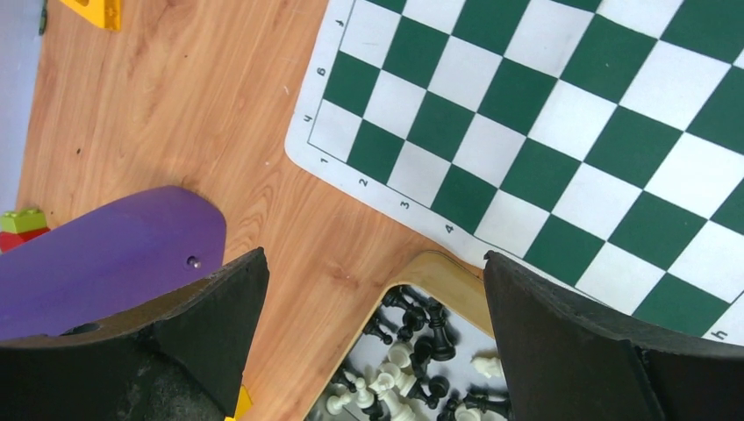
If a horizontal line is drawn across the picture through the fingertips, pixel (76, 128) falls above it.
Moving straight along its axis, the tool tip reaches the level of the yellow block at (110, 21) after 28 centimeters.
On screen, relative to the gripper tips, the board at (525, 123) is higher.
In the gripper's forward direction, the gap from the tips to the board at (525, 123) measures 12 centimeters.
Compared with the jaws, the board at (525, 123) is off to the right.
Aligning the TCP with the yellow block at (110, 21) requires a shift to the left.
